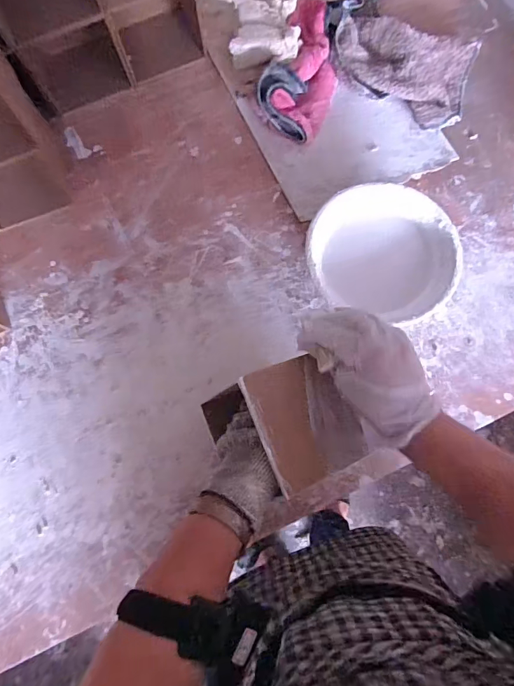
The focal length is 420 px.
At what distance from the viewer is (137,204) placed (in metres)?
0.55

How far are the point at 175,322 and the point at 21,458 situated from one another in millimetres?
239

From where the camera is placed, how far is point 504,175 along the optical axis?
0.56 meters

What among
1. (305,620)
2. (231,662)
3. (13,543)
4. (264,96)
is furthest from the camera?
(264,96)

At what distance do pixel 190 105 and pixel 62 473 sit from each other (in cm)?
50.4

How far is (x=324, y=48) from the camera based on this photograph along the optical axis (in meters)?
0.56

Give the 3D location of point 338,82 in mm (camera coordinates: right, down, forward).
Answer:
(109, -348, 558)

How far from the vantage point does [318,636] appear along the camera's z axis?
13.26 inches

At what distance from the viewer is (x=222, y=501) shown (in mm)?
339

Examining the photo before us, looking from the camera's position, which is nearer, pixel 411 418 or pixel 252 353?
pixel 411 418

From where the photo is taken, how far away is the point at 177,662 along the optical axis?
0.28 metres

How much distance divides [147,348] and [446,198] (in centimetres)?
43.8

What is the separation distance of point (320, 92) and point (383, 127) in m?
0.10

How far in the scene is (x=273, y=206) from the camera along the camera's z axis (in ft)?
1.81

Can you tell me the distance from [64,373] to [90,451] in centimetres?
10.1

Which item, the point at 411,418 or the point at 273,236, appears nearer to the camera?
the point at 411,418

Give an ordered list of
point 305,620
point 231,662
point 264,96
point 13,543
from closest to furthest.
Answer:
point 231,662 < point 305,620 < point 13,543 < point 264,96

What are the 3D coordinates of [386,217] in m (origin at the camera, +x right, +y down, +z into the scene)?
(0.157, -0.153, 0.505)

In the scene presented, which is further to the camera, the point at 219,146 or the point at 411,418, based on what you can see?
the point at 219,146

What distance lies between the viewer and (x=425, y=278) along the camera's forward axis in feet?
1.67

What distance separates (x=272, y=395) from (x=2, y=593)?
0.39m

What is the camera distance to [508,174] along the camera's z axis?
22.08 inches

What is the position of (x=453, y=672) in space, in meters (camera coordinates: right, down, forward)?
(0.134, 0.224, 0.281)
